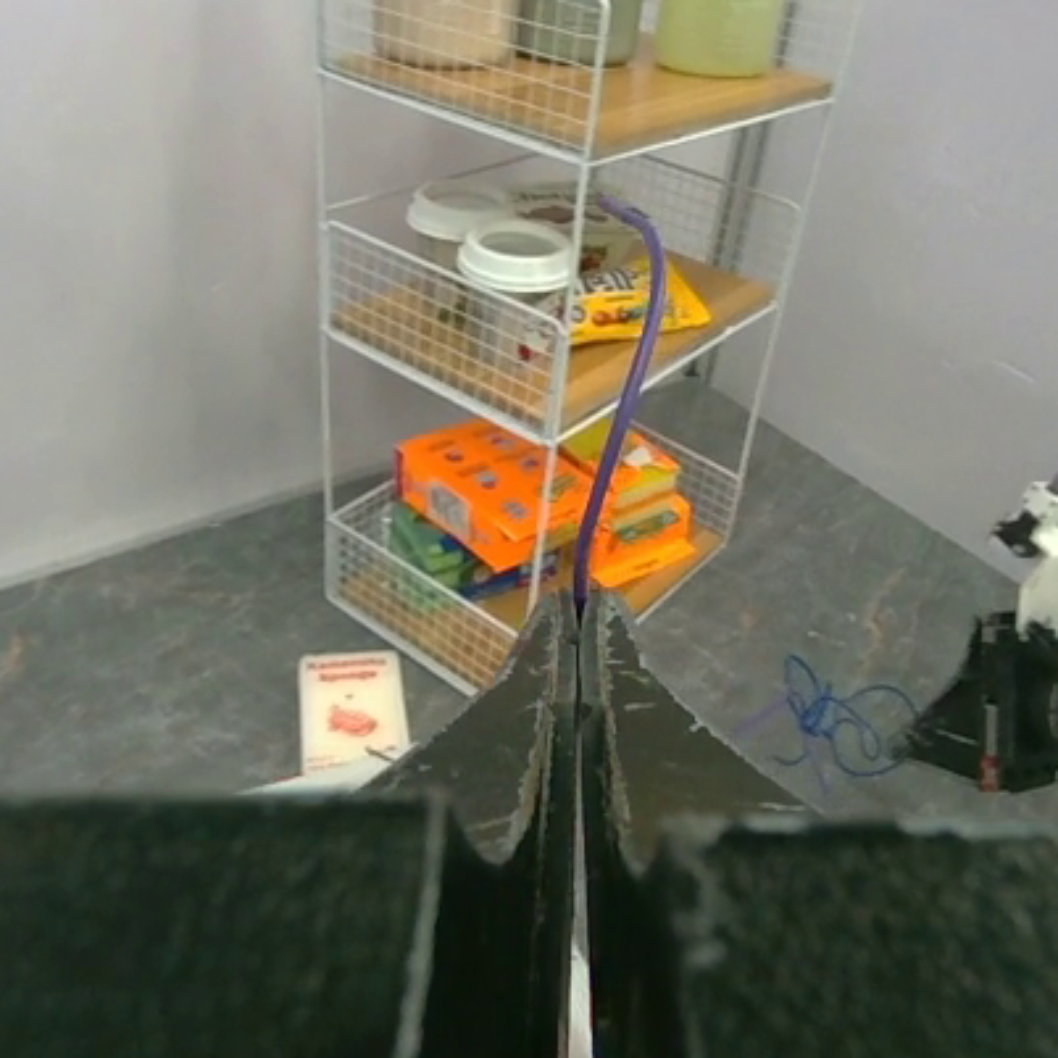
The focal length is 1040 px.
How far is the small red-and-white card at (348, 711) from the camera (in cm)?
67.7
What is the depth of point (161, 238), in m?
0.758
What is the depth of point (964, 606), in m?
0.926
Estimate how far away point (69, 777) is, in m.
0.651
